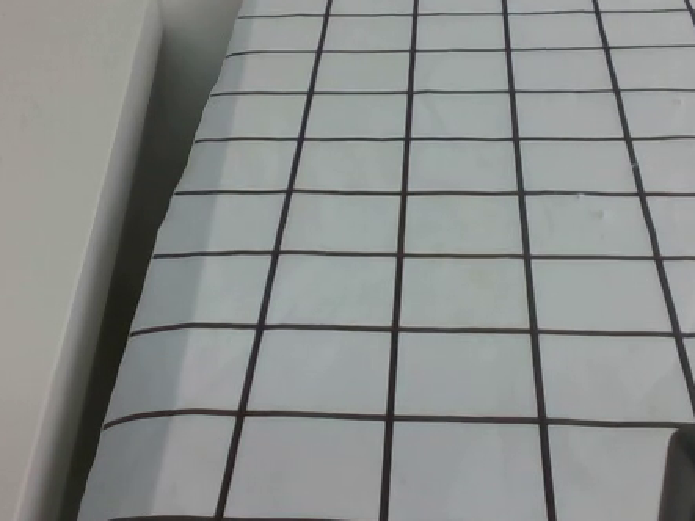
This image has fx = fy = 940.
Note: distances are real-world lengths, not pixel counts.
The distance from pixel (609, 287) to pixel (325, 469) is 14 cm.
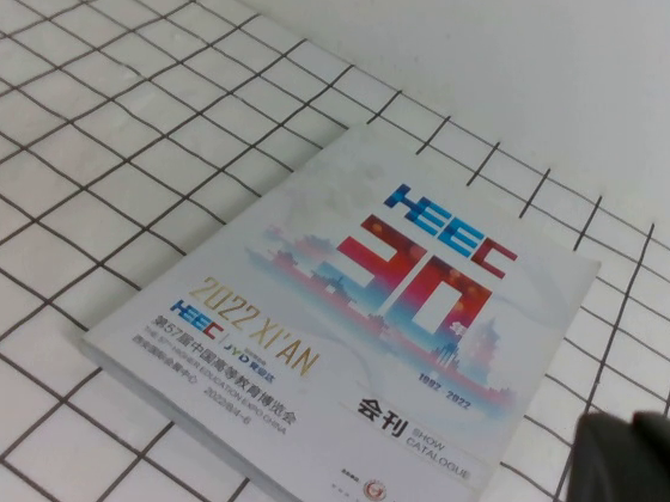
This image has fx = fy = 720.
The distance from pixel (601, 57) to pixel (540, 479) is 32 cm.
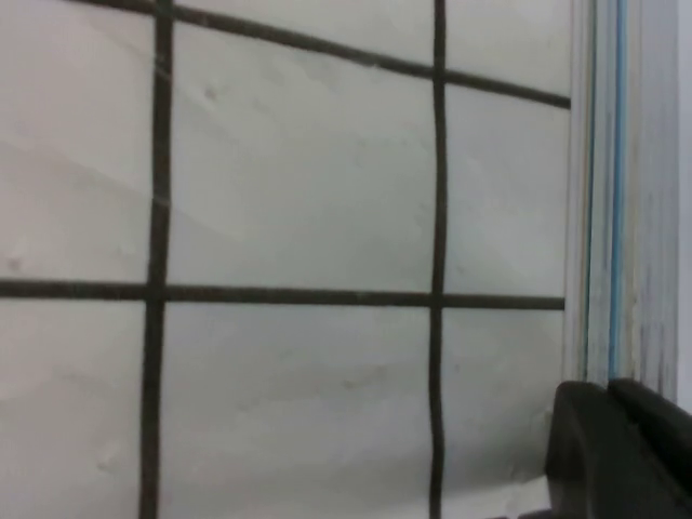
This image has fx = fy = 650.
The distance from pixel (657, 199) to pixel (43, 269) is 14 cm.
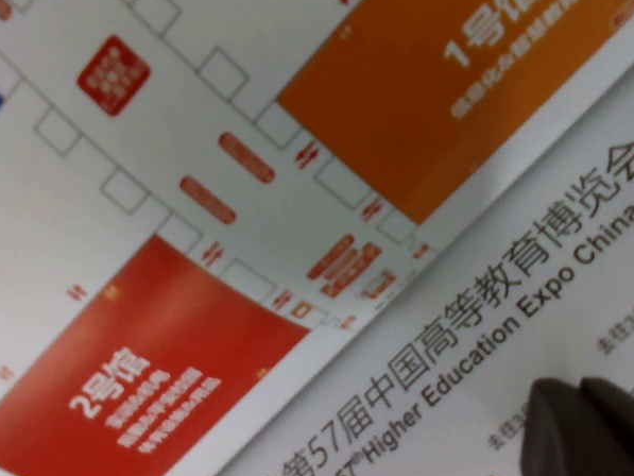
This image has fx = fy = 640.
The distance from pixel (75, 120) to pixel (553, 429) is 10 cm.
